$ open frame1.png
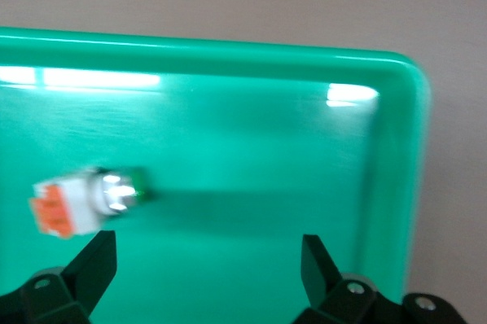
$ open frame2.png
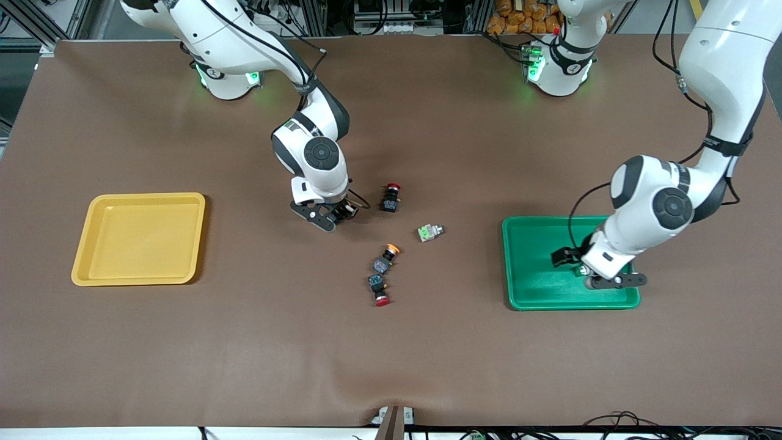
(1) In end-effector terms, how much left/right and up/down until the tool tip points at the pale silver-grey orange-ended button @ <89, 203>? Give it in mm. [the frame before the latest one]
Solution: left: 78 and up: 15
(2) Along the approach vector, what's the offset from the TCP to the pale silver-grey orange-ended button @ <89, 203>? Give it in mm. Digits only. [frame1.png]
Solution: 35
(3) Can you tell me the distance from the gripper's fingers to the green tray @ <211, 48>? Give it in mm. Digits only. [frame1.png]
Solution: 119
